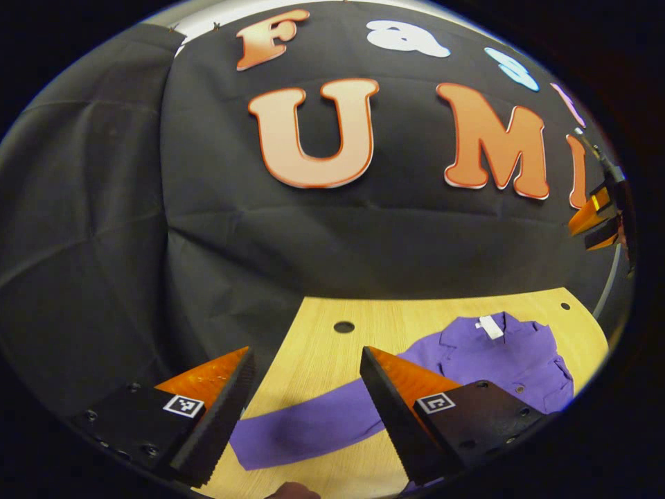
Query: Do you think the pale wooden desk at (331, 353) or the point at (395, 410) is closer to the camera?
1. the point at (395, 410)
2. the pale wooden desk at (331, 353)
Result: 1
Query: Depth to the point at (406, 260), please.
1. 63.1 cm
2. 41.8 cm
Result: 1
Query: depth of the point at (262, 140)
1. 51.8 cm
2. 72.9 cm
Result: 1
Query: For this image, determine the depth of the point at (216, 317).
1. 127.3 cm
2. 242.5 cm
3. 462.0 cm
4. 66.8 cm
Result: 4
Query: How far off is the point at (315, 217) from whoever took this picture?
1. 120.1 cm
2. 60.3 cm
Result: 2
Query: So how far is the point at (406, 260) from the pale wooden desk at (331, 353)?
1. 17.8 cm
2. 36.1 cm
Result: 2
Query: Tell me the distance from the viewpoint to the point at (351, 267).
1. 66.7 cm
2. 124.7 cm
Result: 1
